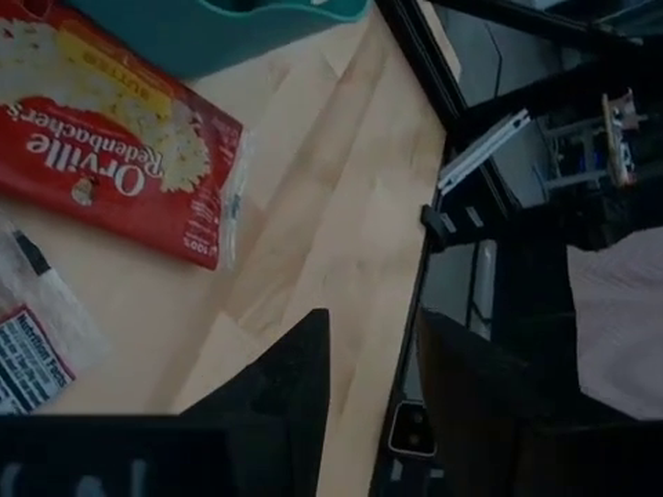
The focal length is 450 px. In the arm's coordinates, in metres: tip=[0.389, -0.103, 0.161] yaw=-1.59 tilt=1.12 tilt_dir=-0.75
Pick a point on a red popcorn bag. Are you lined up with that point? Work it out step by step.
Red popcorn bag: at (35, 111)
Spot straight below the gripper: (73, 376)
Gap right in the image ≈ -0.046 m
Gap up in the image ≈ 0.107 m
Image right, in the arm's axes = (cos(yaw), sin(yaw)) = (cos(-1.59), sin(-1.59)) = (-0.019, -1.000)
Image up, in the arm's axes = (-sin(yaw), cos(yaw)) = (1.000, -0.019)
Move = gap right × image right + gap up × image up = -0.046 × (-0.019, -1.000) + 0.107 × (1.000, -0.019) = (0.108, 0.044) m
Goal = tip + move = (0.389, -0.103) + (0.108, 0.044) = (0.497, -0.059) m
Distance to move = √(0.108² + 0.044²) = 0.117 m
Lined up (within 0.02 m)? 0.117 ≥ 0.02, so no
